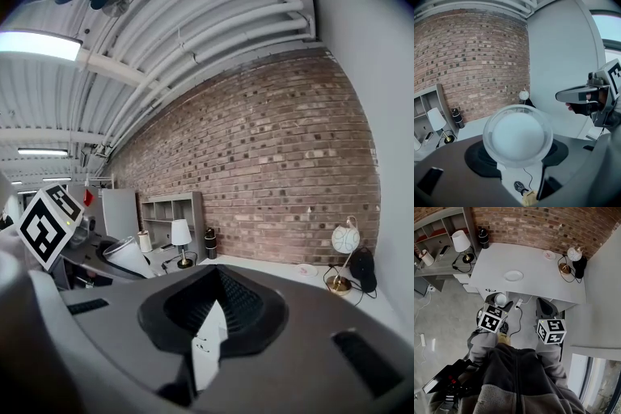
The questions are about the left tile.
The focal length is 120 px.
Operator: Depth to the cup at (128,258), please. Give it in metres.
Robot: Along the camera's viewing axis, the cup at (128,258) is 0.144 m out.
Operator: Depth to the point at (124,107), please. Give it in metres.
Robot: Along the camera's viewing axis, the point at (124,107) is 1.106 m out.
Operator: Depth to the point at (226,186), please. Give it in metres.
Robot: Along the camera's viewing axis, the point at (226,186) is 0.949 m out.
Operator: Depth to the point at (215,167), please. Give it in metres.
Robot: Along the camera's viewing axis, the point at (215,167) is 0.983 m out.
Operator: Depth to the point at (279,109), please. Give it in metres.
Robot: Along the camera's viewing axis, the point at (279,109) is 0.637 m out.
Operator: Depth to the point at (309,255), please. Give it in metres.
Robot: Along the camera's viewing axis, the point at (309,255) is 0.637 m out.
